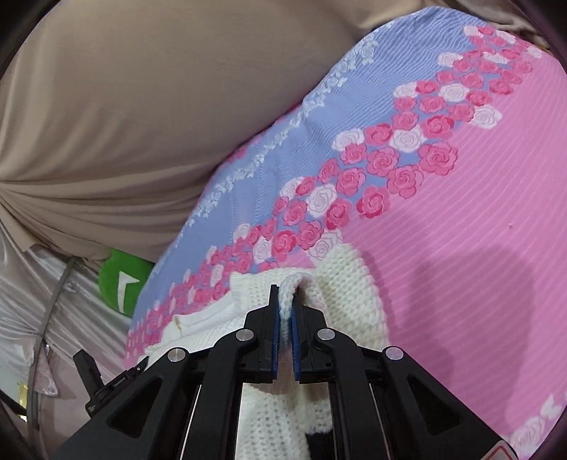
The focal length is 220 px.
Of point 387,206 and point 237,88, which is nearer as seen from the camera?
point 387,206

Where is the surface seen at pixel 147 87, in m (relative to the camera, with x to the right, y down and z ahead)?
(-0.273, -0.302, 0.297)

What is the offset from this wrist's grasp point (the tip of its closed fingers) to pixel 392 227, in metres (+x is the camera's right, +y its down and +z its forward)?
(0.078, -0.044, 0.017)

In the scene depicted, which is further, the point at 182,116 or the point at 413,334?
the point at 182,116

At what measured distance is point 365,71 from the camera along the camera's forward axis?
0.238m

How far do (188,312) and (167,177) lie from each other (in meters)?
0.350

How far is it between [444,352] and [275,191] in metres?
0.265

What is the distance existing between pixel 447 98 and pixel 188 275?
1.651 ft

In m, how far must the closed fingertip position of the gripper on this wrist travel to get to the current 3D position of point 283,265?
0.087

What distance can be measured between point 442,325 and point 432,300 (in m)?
0.017

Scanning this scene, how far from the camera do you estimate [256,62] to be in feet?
1.031

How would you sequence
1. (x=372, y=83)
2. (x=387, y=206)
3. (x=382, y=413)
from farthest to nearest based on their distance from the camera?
(x=372, y=83)
(x=387, y=206)
(x=382, y=413)

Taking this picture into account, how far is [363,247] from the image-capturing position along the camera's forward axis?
0.159m

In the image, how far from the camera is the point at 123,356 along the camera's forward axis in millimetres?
703

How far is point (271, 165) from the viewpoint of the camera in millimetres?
334

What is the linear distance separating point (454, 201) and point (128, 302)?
1110mm

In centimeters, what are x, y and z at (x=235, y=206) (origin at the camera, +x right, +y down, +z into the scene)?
(-8.4, -5.4, 37.3)

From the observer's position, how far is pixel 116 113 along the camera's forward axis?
309 millimetres

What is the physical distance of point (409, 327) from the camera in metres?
0.107

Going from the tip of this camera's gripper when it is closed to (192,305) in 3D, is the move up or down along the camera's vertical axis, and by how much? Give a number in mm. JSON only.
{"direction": "down", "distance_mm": 79}

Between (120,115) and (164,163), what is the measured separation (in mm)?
173

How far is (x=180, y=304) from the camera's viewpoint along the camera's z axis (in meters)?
0.386

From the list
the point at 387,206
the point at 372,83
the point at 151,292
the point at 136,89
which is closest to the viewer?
the point at 387,206

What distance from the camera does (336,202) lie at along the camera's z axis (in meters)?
0.201

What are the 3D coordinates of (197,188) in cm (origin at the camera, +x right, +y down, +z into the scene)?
(-25.5, -14.7, 60.0)

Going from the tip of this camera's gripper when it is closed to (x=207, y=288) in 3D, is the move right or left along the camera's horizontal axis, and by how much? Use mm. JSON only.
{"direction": "left", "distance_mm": 121}
